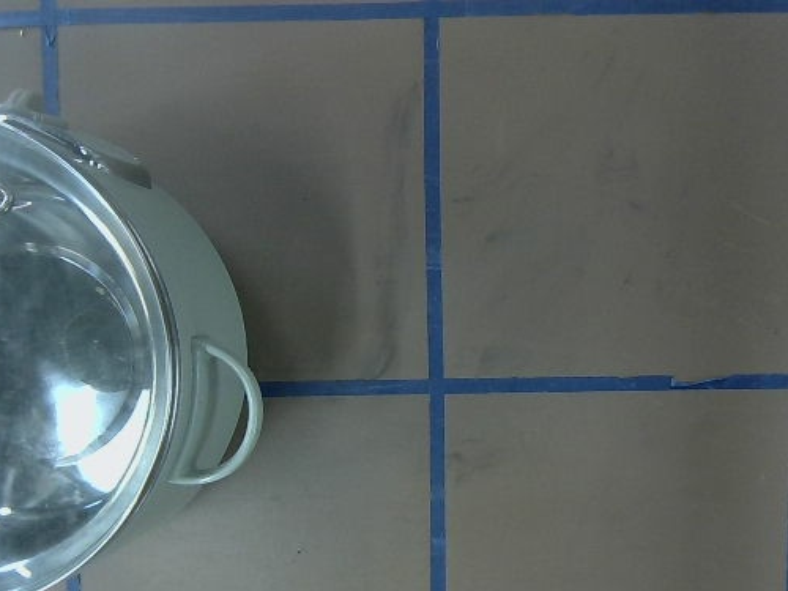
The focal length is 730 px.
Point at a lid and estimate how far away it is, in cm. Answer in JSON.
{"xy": [52, 345], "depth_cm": 39.4}
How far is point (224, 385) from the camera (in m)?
0.395
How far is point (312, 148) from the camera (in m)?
0.464
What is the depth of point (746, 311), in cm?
47.2
